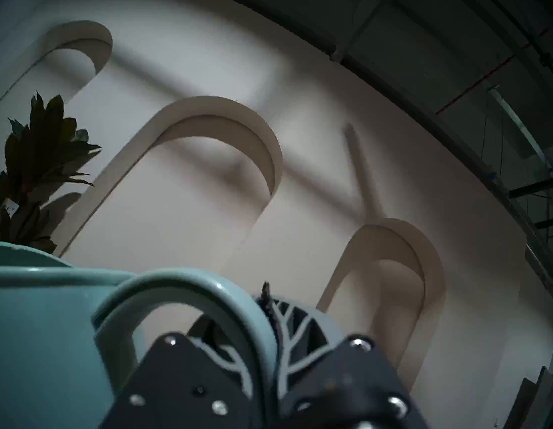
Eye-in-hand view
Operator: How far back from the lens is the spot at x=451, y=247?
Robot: around 62.7 in
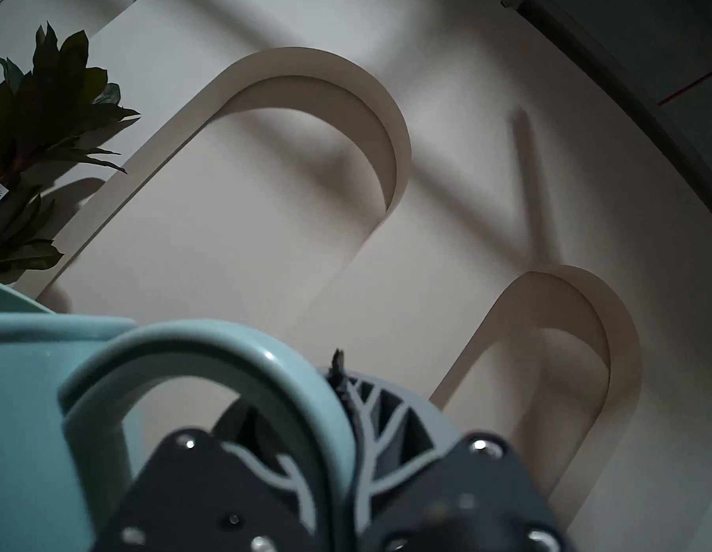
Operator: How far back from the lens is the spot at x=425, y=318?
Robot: around 52.2 in
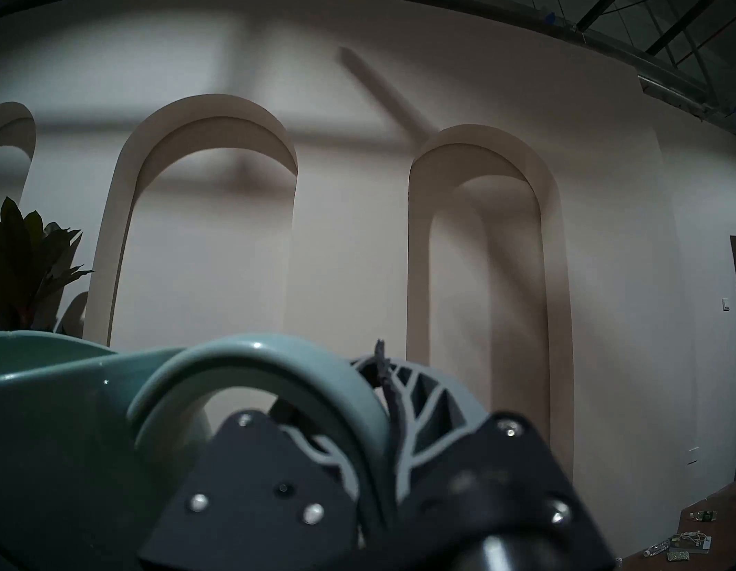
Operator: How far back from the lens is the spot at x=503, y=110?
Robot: around 64.6 in
